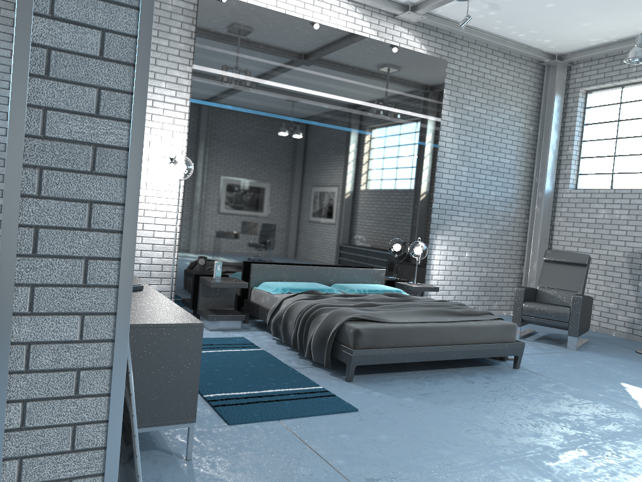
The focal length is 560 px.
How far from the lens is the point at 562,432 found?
3.60 m

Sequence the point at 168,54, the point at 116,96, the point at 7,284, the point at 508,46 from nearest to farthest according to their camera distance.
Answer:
the point at 7,284 → the point at 116,96 → the point at 168,54 → the point at 508,46

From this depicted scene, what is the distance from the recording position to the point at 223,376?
13.4 ft

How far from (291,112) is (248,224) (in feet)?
4.55

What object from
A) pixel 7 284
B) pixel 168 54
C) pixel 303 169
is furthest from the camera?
pixel 303 169

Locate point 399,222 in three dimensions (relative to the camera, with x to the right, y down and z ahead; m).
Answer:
(1.03, -0.24, 7.30)

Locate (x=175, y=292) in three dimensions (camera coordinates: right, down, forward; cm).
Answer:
(-155, 54, 593)

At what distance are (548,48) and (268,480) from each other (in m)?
7.66

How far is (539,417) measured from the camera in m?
3.86

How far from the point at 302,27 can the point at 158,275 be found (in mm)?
3242

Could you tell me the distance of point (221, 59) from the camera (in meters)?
5.96

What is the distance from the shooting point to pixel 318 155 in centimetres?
663

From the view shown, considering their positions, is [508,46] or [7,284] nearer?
[7,284]

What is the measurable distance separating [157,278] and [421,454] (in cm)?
380

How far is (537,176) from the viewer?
337 inches

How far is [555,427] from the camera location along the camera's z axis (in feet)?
12.1

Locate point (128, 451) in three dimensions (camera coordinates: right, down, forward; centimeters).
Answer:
(-63, 69, 182)

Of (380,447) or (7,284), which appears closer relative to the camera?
(7,284)

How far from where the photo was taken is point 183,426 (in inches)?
106

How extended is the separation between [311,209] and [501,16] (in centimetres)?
350

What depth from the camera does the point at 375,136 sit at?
7.01 meters

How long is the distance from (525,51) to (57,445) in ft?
26.9
